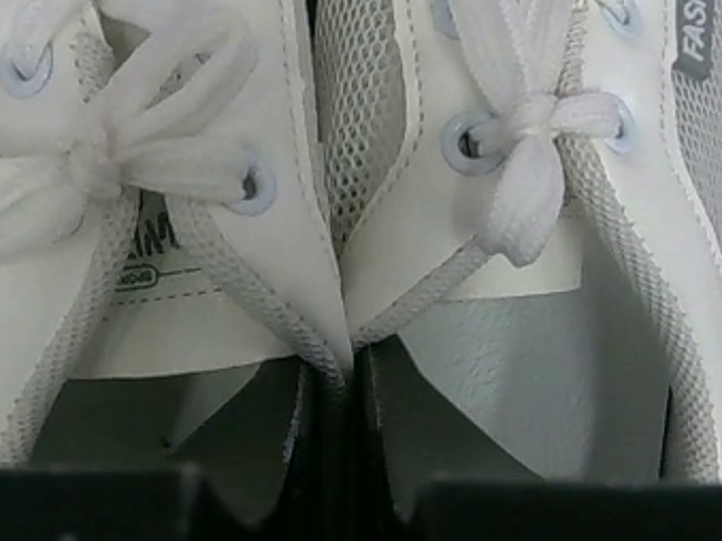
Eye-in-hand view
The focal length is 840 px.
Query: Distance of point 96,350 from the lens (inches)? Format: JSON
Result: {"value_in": 4.8}
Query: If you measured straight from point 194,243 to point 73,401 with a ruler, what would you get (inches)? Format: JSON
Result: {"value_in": 1.4}
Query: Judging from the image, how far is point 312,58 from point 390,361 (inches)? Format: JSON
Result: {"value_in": 2.1}
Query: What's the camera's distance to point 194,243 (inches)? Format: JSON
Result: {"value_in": 4.5}
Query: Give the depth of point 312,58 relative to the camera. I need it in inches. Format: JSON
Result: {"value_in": 5.4}
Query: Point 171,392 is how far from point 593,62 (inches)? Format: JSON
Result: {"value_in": 3.3}
